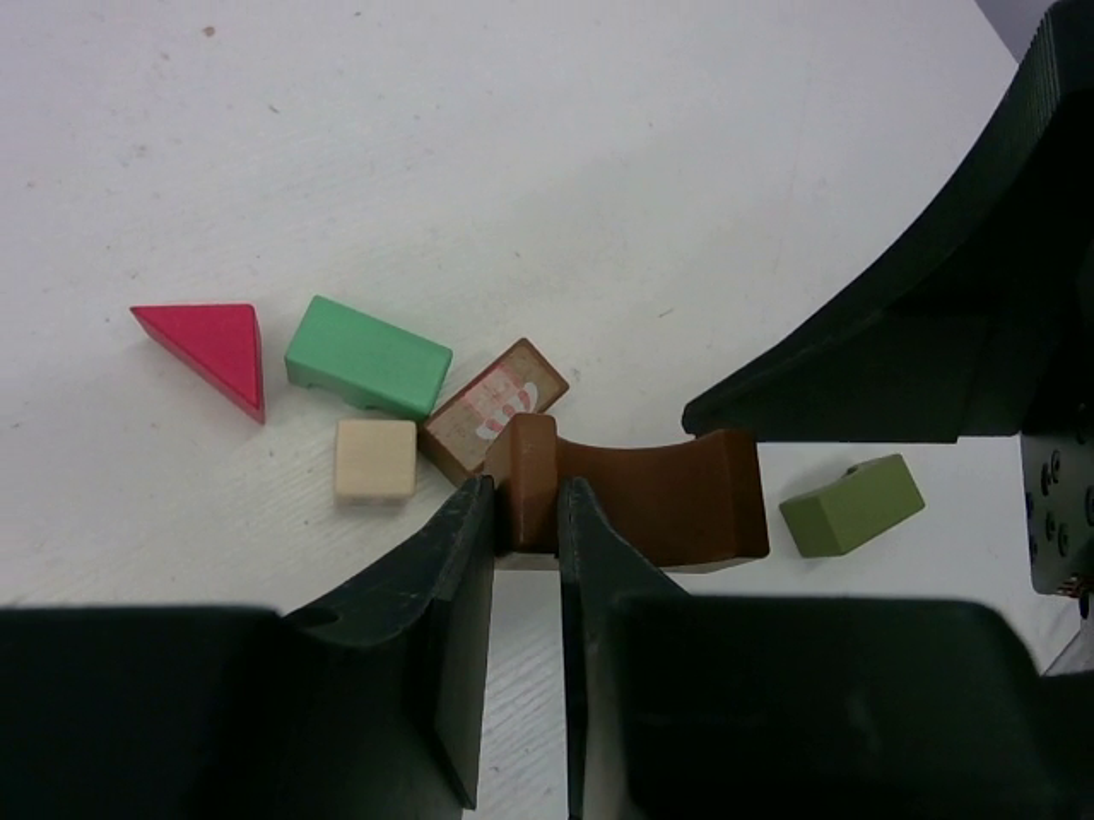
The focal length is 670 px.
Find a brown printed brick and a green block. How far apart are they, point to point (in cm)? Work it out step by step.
Brown printed brick: at (522, 383), depth: about 28.2 cm
Green block: at (366, 359), depth: about 26.4 cm
Gap in the image plane: about 6.1 cm
Depth gap = 28.2 - 26.4 = 1.8 cm
Distance = sqrt(gap in the image plane^2 + depth gap^2) = sqrt(6.1^2 + 1.8^2) = 6.4 cm
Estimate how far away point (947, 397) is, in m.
0.158
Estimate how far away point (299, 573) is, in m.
0.265
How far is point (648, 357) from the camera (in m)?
0.347
